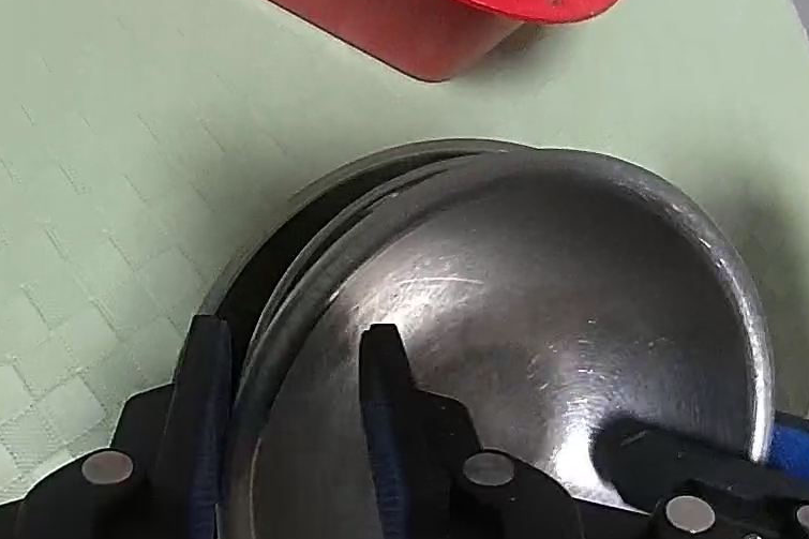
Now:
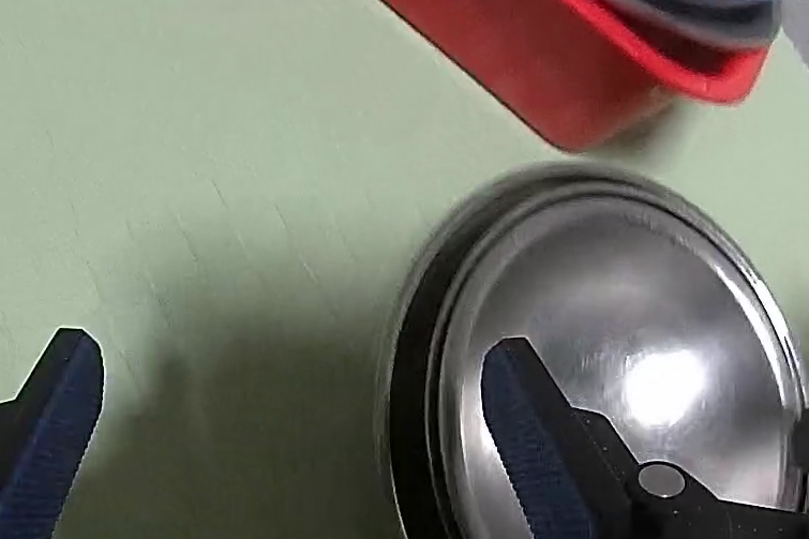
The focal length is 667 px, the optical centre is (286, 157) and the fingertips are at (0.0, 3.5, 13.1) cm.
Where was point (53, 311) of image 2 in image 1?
out of view
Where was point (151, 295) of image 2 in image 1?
[5, 362]
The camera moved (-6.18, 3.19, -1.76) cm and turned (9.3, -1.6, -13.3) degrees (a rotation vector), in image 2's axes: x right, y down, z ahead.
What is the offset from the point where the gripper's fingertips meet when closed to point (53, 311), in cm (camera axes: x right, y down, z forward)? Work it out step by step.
Match in image 1: out of view, so can't triangulate
Depth by eye ~ 18.8 cm
Right of the camera ~ -7.0 cm
Down from the camera ~ 4.6 cm
From the fingertips = (right, down, depth) - fingertips = (-7.0, 4.6, 18.8) - (0.0, 3.5, 13.1) = (-7.0, 1.1, 5.7) cm
Would closing now pinch that exact spot? no
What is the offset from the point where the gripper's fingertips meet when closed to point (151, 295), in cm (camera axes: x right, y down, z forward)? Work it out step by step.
Match in image 1: (5, 362)
Lens distortion: too large to triangulate
Depth by eye ~ 19.8 cm
Right of the camera = (x - centre x) * depth / focal length = (151 - 286) * 19.8 / 667 = -4.0 cm
Down from the camera = (y - centre y) * depth / focal length = (295 - 157) * 19.8 / 667 = 4.1 cm
From the fingertips = (right, down, depth) - fingertips = (-4.0, 4.1, 19.8) - (0.0, 3.5, 13.1) = (-4.0, 0.6, 6.7) cm
Would closing now pinch that exact spot? no
